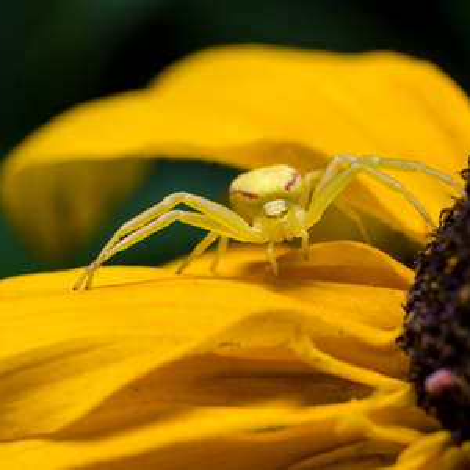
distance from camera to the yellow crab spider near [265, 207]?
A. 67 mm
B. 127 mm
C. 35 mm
A
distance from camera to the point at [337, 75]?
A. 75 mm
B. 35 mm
A
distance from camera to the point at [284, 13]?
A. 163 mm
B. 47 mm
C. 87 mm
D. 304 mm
C
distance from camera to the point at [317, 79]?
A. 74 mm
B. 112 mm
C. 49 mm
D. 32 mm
A
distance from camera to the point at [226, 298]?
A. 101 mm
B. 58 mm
B
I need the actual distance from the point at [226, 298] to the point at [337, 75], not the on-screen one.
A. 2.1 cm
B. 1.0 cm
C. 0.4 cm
A
